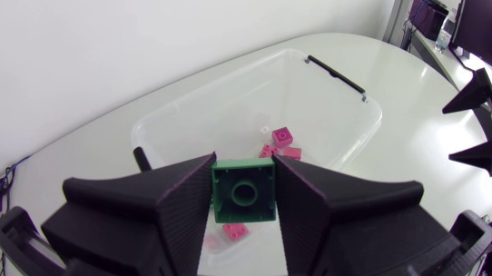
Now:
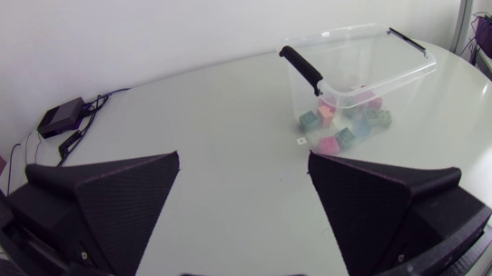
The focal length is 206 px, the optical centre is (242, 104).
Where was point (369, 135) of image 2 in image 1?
hidden
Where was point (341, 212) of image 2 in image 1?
on the gripper
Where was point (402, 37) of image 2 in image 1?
[329, 72]
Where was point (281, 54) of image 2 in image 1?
[138, 155]
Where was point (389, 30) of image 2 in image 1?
[308, 59]
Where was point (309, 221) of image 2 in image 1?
out of view
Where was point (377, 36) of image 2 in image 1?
[291, 67]
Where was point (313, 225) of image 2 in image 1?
out of view
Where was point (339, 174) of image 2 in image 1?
on the gripper
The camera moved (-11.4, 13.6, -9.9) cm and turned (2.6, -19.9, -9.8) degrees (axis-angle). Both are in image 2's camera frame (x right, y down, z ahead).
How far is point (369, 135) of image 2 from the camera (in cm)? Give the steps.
Same point in image 1: hidden, so can't triangulate
Estimated depth ≈ 37.3 cm
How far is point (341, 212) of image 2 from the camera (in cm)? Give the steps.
Same point in image 1: it moves with the camera, so can't triangulate
Estimated depth ≈ 6.9 cm
